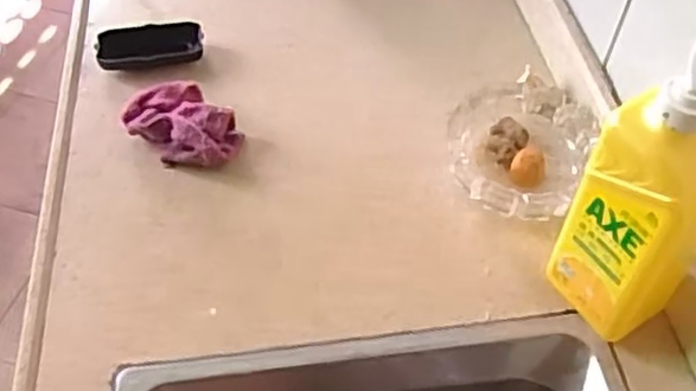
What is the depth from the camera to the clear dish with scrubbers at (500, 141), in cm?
74.6
